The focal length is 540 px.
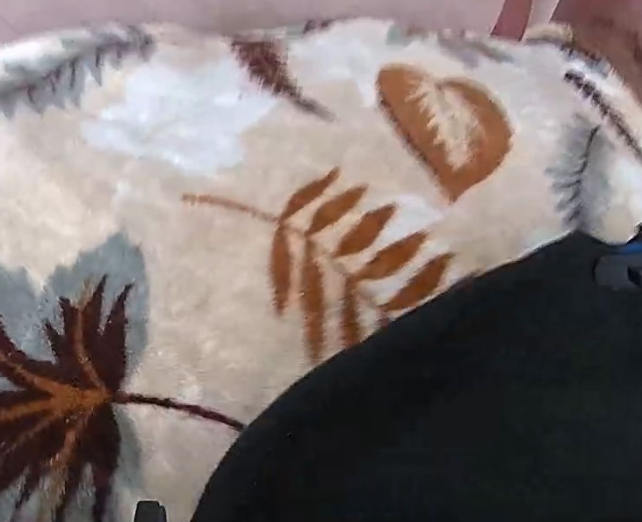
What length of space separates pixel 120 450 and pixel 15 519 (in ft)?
0.133

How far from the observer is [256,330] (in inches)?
7.86

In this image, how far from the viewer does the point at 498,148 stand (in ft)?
1.185

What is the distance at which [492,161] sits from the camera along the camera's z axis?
345 millimetres

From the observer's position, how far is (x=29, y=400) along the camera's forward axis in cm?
15.3

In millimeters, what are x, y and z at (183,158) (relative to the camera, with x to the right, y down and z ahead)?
(-64, -50, 251)

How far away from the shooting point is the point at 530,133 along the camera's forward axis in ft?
1.304

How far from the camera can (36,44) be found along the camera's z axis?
0.973 ft

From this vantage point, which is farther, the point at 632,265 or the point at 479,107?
the point at 479,107

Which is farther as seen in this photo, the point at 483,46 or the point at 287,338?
the point at 483,46

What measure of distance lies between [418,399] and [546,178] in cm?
24.2

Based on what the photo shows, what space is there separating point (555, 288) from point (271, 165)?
0.148 m

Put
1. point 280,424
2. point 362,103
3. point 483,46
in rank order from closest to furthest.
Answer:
point 280,424 → point 362,103 → point 483,46

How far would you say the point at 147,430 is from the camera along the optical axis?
16.0 cm

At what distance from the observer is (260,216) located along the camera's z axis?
0.239m

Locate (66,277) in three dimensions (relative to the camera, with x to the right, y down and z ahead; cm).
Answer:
(-9.5, 0.4, 18.9)

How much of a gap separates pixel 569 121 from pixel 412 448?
38.7cm

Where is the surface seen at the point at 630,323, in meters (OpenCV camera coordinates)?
(0.162, 0.022, 0.246)

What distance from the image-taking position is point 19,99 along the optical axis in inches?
9.97

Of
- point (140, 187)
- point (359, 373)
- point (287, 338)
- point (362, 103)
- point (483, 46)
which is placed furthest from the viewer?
point (483, 46)

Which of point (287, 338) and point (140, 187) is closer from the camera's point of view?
point (287, 338)

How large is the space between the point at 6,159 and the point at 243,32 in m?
0.239

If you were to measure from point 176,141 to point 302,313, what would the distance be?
0.112 meters
